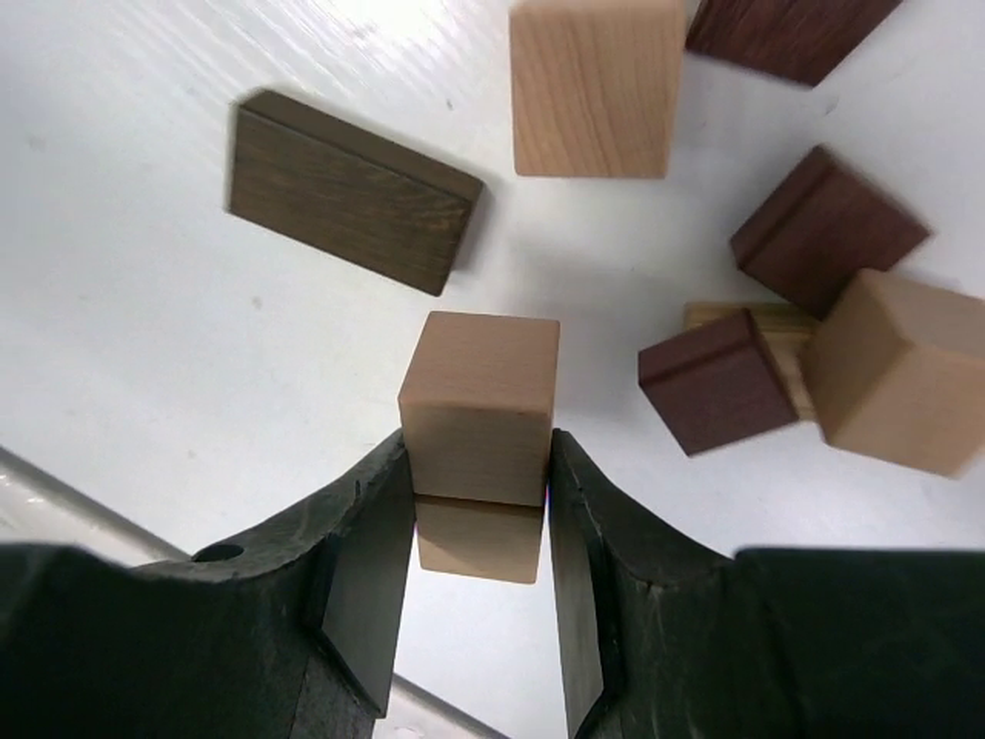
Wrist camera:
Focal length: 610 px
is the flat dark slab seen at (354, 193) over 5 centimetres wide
no
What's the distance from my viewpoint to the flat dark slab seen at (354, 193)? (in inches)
5.7 inches
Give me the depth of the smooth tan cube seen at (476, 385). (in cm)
11.9 centimetres
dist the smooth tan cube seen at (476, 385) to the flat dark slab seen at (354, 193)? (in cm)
6.0 centimetres
